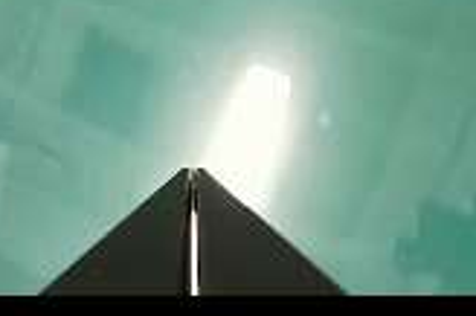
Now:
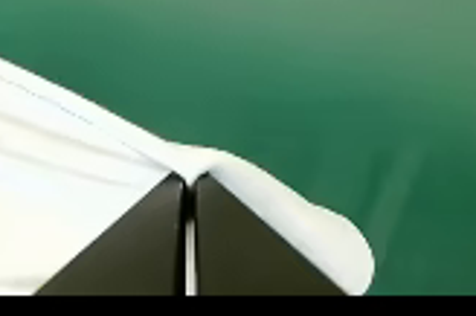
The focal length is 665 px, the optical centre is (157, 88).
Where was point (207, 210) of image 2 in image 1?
on the gripper
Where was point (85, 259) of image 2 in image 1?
on the gripper
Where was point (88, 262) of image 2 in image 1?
on the gripper
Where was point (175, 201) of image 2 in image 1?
on the gripper
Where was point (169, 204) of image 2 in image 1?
on the gripper
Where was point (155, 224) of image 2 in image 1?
on the gripper
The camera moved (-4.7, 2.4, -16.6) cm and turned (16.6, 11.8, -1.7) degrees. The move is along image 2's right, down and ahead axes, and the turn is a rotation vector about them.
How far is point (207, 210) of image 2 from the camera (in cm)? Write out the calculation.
In image 1: it moves with the camera, so can't triangulate
Estimated depth ≈ 13.9 cm
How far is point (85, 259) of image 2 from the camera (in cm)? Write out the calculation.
In image 1: it moves with the camera, so can't triangulate
Estimated depth ≈ 11.6 cm
